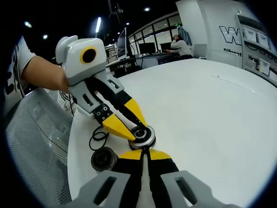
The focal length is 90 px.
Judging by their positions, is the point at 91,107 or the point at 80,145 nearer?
the point at 91,107

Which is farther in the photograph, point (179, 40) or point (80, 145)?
point (179, 40)

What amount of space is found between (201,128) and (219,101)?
112 millimetres

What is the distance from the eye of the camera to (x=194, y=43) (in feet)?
5.203

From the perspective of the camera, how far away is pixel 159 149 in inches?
4.74

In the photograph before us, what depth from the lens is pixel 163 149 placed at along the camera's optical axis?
0.119 metres

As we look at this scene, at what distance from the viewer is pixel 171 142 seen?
0.126 meters

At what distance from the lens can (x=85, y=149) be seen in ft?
0.468

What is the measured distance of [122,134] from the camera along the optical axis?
0.371 feet

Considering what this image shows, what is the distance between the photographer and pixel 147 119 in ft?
0.602

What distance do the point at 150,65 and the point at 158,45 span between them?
2.046 meters

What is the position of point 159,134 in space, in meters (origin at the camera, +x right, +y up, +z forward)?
(0.029, -0.047, 0.144)

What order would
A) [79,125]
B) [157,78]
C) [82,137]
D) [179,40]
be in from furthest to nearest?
[179,40], [157,78], [79,125], [82,137]

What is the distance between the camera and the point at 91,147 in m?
0.146

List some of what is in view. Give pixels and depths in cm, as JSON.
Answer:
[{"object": "raised wheel", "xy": [145, 135], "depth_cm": 12.5}]

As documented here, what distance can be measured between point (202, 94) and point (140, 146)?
0.701 feet

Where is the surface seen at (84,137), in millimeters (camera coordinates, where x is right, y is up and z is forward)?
(-134, -73, 171)

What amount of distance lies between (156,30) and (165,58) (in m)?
2.347
